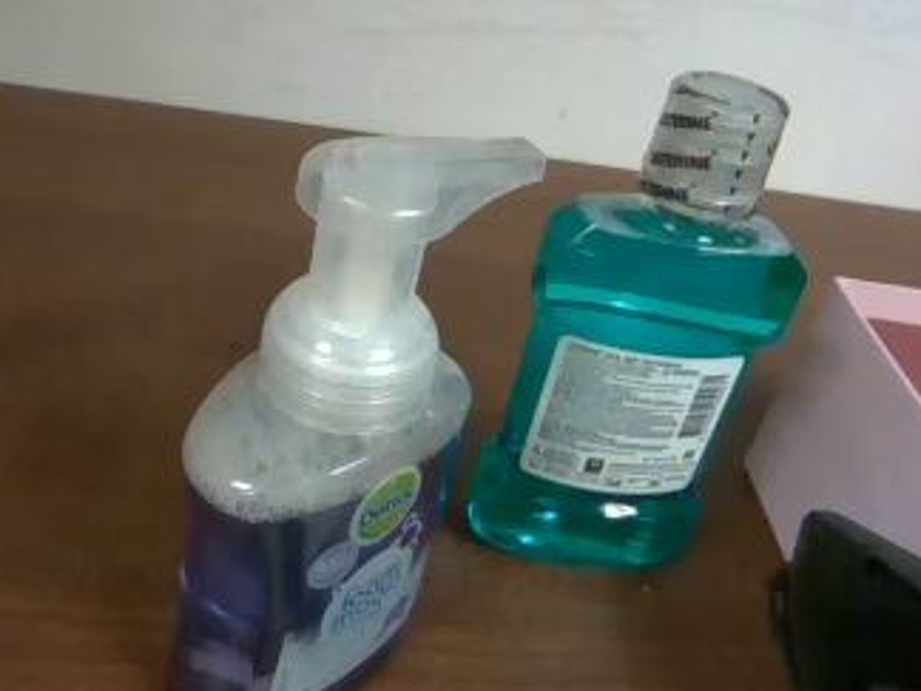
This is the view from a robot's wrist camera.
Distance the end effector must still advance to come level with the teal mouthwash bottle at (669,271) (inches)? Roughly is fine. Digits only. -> 6
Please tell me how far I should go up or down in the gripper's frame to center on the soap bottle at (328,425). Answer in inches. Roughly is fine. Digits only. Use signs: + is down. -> 2
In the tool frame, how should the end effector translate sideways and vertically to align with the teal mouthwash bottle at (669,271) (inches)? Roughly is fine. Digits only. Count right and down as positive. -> (4, 2)
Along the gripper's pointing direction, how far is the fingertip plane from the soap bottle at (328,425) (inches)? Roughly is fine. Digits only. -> 4
